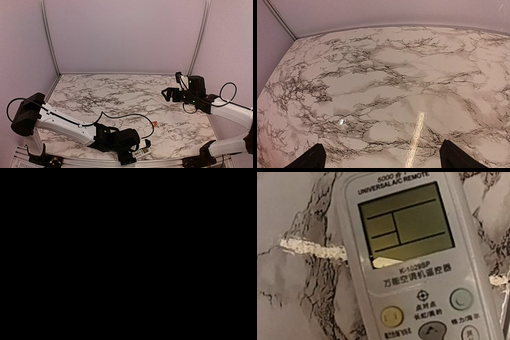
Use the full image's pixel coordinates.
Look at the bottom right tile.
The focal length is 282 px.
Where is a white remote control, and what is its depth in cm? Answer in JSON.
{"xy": [423, 312], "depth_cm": 11.0}
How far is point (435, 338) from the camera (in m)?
0.109
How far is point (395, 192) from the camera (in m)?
0.118
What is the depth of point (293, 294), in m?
0.126
